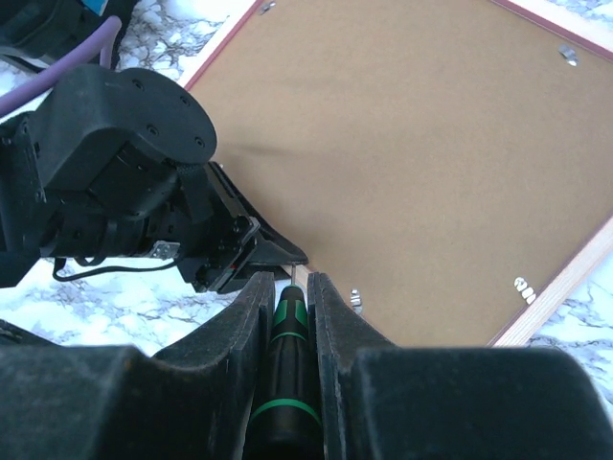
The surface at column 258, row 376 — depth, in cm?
Around 9.3 centimetres.
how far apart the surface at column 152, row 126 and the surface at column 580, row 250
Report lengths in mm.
Around 331 millimetres.
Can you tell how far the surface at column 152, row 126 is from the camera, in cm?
Around 17.3 centimetres.
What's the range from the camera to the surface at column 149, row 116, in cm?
Around 17.4 centimetres.
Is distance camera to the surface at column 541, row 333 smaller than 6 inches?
Nope.
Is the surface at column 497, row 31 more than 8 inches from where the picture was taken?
Yep.
